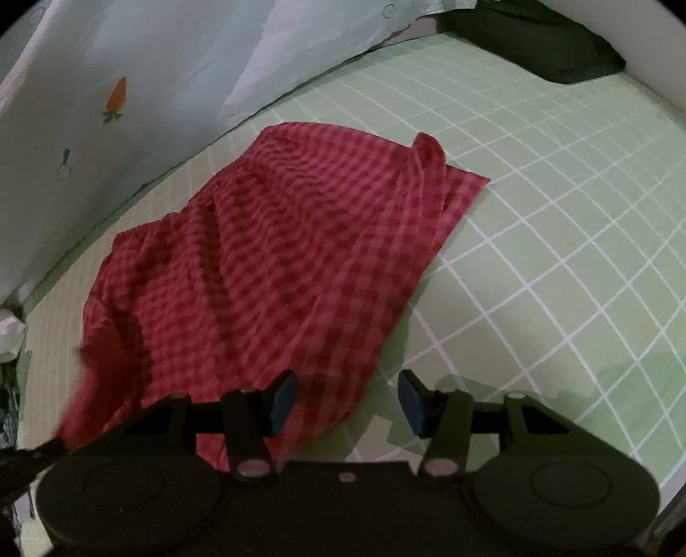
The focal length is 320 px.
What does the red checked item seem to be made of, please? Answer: Woven fabric
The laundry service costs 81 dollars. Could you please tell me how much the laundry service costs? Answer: 81 dollars
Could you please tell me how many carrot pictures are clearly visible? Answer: There is one carrot picture clearly visible.
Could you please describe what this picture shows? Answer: A black gripper is held over a crumpled red checked garment lying on a pale green surface with white grid lines, with a pale cloth with a carrot design and a dark item near the top.
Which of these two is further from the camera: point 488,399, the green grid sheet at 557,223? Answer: The green grid sheet at 557,223.
